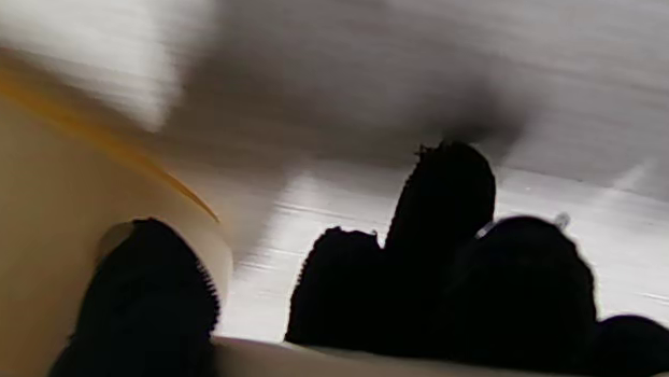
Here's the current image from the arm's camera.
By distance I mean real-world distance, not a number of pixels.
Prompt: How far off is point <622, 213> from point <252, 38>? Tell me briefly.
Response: The Euclidean distance from point <252, 38> to point <622, 213> measures 82 mm.

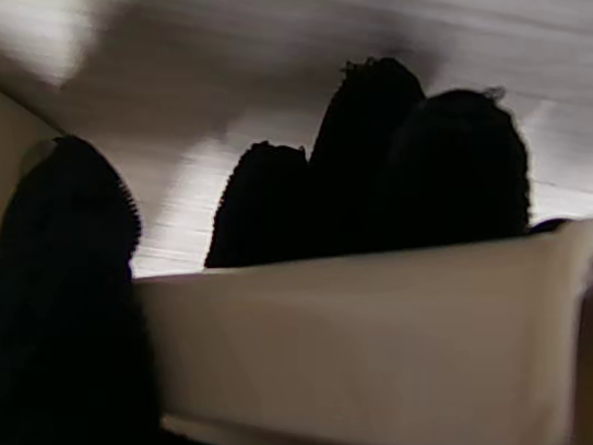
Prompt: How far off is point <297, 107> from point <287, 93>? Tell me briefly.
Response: The Euclidean distance from point <287, 93> to point <297, 107> measures 4 mm.

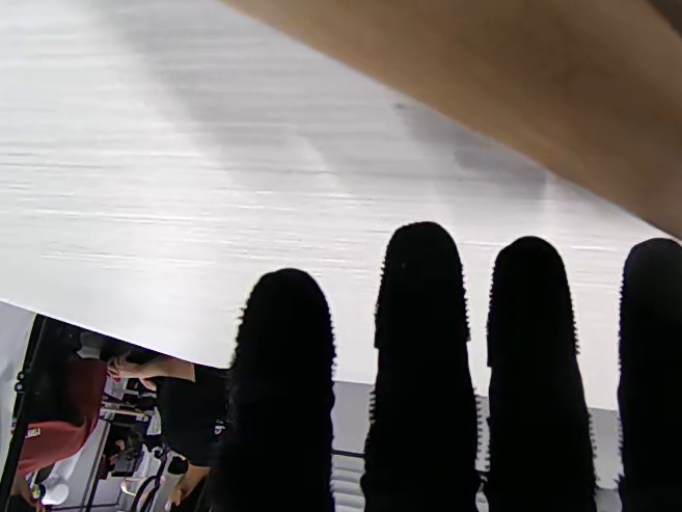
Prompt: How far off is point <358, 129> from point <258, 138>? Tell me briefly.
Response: The Euclidean distance from point <258, 138> to point <358, 129> measures 26 mm.

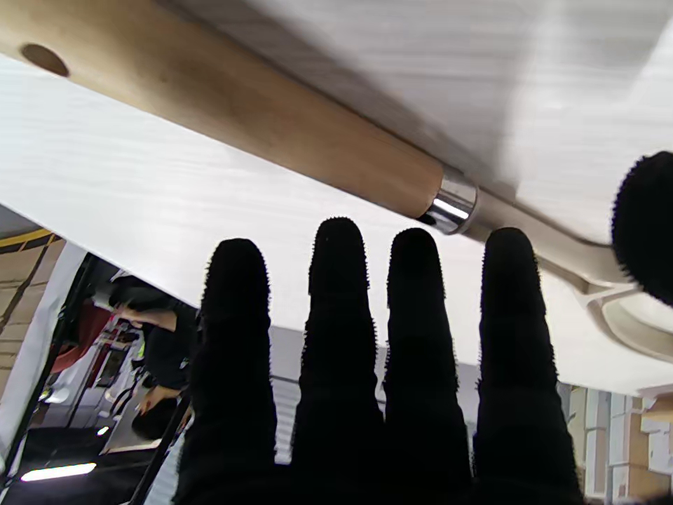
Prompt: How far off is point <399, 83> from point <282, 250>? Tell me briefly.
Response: The Euclidean distance from point <282, 250> to point <399, 83> measures 153 mm.

